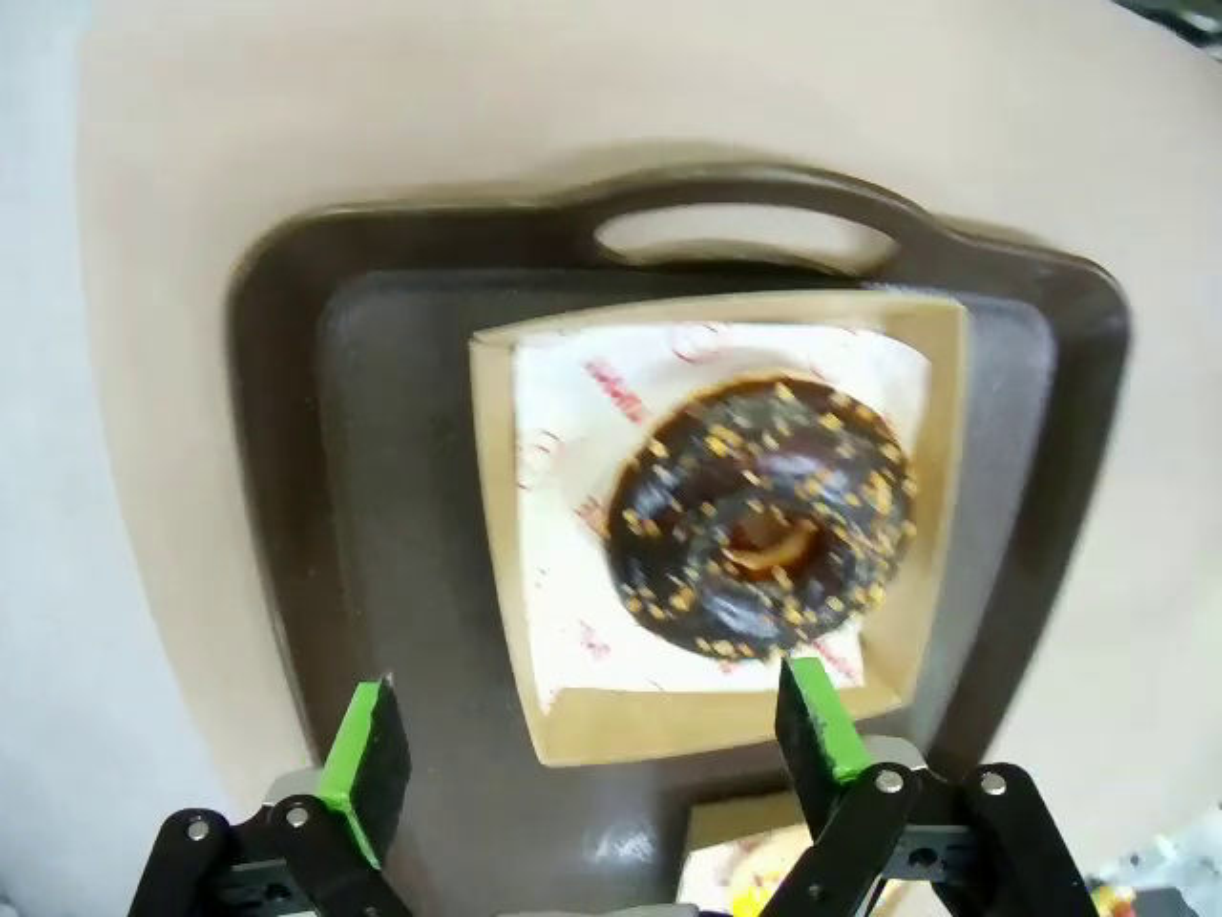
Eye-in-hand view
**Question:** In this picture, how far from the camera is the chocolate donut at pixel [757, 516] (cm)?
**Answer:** about 18.9 centimetres

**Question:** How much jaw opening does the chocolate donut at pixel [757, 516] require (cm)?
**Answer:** about 9.0 centimetres

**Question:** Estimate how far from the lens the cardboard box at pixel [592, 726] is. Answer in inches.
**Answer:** about 8.8 inches

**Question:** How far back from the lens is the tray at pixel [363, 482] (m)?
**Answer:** about 0.209 metres

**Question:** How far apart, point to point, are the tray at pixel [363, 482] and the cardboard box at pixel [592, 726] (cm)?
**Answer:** about 11.1 centimetres

